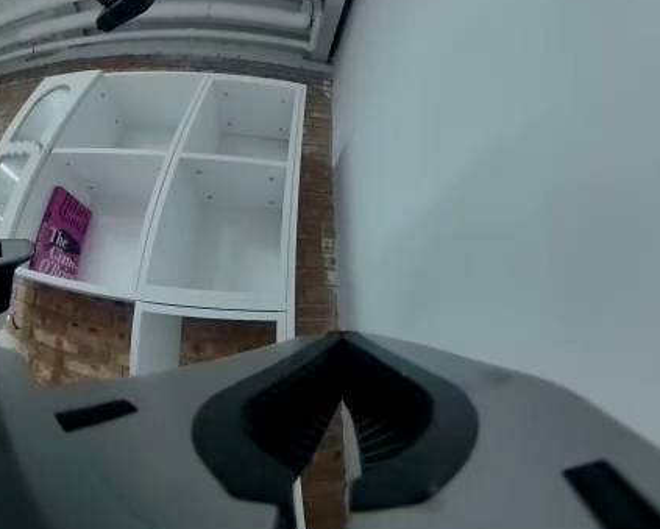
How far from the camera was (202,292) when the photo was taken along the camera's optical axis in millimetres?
408

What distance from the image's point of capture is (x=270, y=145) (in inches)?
30.33

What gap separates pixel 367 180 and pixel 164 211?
48.5 cm

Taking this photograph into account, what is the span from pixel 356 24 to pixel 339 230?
91.2cm

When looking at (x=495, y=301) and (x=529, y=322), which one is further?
(x=495, y=301)

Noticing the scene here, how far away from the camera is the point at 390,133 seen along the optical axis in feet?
1.526

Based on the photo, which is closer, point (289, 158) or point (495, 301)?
point (495, 301)

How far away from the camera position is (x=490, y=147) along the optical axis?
0.232 meters

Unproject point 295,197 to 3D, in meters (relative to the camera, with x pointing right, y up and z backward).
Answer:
(-0.077, 0.147, -0.503)

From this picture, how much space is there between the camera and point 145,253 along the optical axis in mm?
397

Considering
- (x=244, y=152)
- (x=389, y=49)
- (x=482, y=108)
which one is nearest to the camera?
(x=482, y=108)

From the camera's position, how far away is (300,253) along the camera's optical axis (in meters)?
0.809

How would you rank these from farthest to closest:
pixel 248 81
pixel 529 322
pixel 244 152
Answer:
pixel 244 152
pixel 248 81
pixel 529 322

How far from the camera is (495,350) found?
0.240 metres

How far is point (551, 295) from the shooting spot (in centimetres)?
17.8

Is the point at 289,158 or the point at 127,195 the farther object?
the point at 127,195

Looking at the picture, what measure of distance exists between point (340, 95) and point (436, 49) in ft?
2.217

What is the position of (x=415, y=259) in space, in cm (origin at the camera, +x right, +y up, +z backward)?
(14.8, 0.5, -39.3)

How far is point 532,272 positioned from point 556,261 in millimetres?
28

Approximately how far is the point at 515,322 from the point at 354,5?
1.396 meters

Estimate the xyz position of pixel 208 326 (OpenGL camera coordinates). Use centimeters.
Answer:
(-36.5, -19.7, -68.0)

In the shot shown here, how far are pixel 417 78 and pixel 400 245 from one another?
34.2cm

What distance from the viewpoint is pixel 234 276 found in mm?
655
